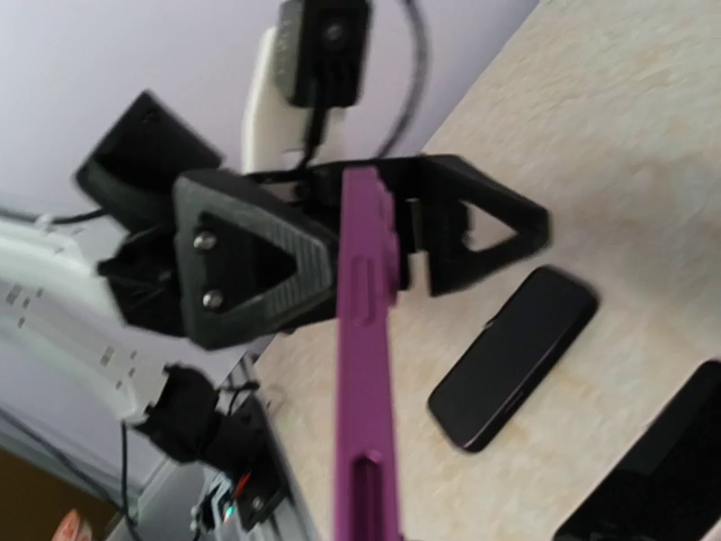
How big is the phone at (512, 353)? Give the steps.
Real size ≈ 15.2 cm
Edges: (446, 434), (575, 277)
Size in pixels = √((575 − 446)² + (434 − 277)²) = 203 px
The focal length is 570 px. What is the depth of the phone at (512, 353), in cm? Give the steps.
Depth = focal length × real size ÷ size in pixels = 570 × 15.2 ÷ 203 = 42.7 cm
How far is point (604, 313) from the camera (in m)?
0.386
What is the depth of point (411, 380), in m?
0.510
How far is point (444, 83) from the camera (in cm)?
80.4
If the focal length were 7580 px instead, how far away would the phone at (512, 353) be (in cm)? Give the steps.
Depth = focal length × real size ÷ size in pixels = 7580 × 15.2 ÷ 203 = 567.6 cm
